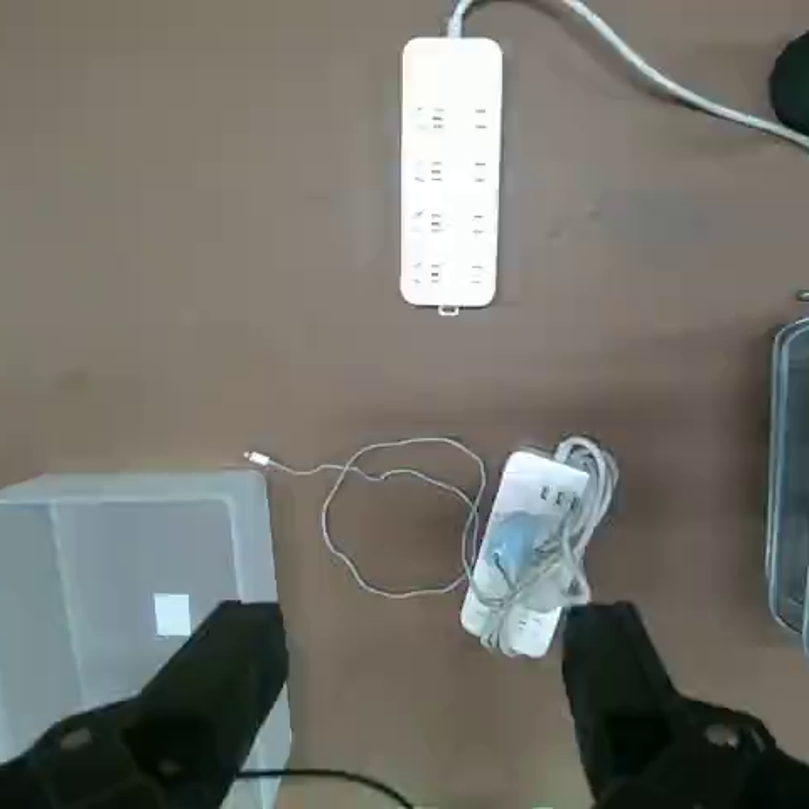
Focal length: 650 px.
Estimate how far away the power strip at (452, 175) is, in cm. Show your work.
True span ≈ 8.0 cm
Edges: (401, 175), (499, 176)
Span in pixels = √((499 - 401)² + (176 - 175)²) = 98 px
Depth = focal length · true span / span in pixels = 650 · 8.0 / 98 = 53.1 cm
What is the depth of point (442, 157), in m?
0.530
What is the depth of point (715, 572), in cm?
62.3
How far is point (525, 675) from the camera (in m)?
0.650
